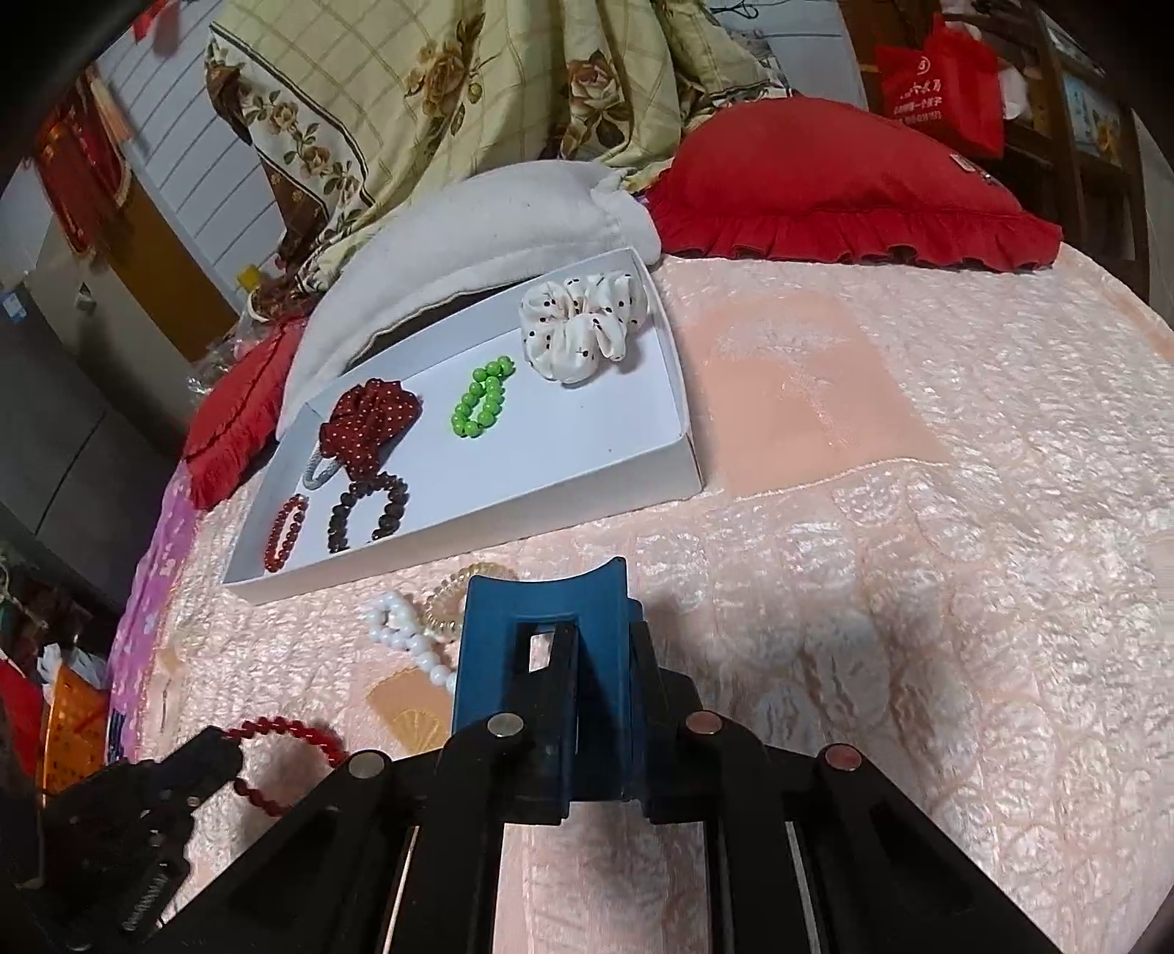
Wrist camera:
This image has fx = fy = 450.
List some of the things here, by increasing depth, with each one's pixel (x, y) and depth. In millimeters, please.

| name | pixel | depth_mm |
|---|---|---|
| white bead bracelet | [392, 621] | 208 |
| white cardboard box | [555, 456] | 229 |
| white scrunchie | [566, 327] | 236 |
| black bead bracelet | [395, 488] | 259 |
| green bead bracelet | [477, 410] | 278 |
| white pillow | [504, 226] | 288 |
| dark red scrunchie | [367, 415] | 297 |
| red pillow | [238, 417] | 405 |

